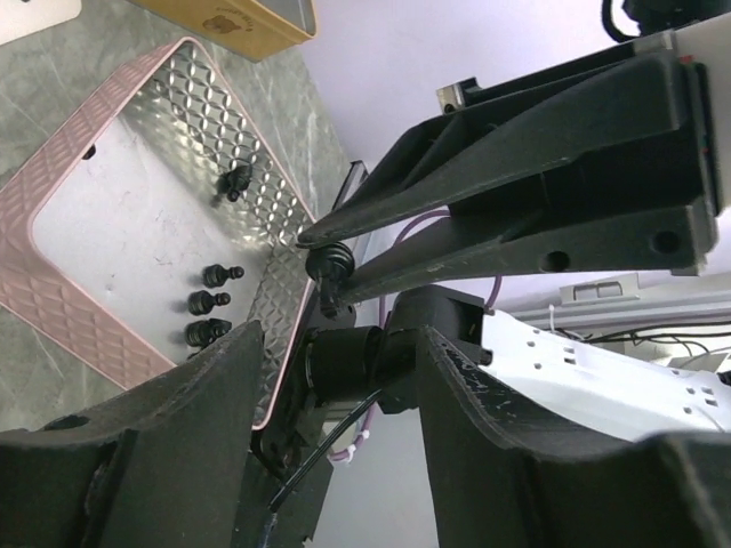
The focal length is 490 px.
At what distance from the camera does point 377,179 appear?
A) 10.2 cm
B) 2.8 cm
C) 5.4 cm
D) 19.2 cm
D
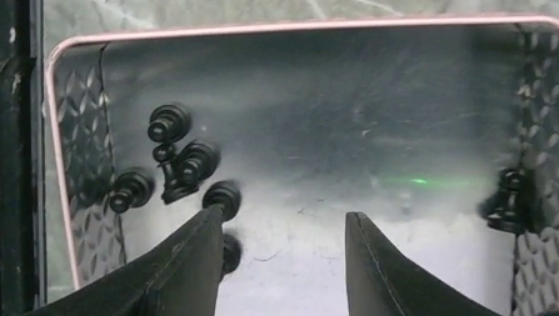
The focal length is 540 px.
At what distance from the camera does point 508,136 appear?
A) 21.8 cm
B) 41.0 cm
A
